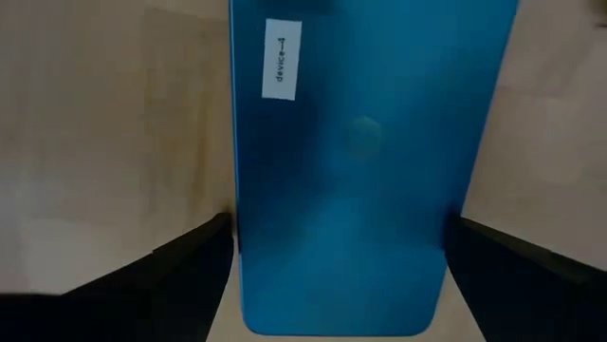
Question: what is distance of the surface at (x=501, y=202) to the camera
In inches, please.
Answer: 3.8 inches

Question: How far does the camera sit from the surface at (x=209, y=131) (inches)?
Answer: 3.2 inches

Question: The surface at (x=383, y=36) and the surface at (x=405, y=220): which of them is farther from the lens?
Answer: The surface at (x=405, y=220)

Question: Measure how far the surface at (x=405, y=220) and the surface at (x=370, y=113) are from each other. In inches, please.
Answer: 1.4 inches

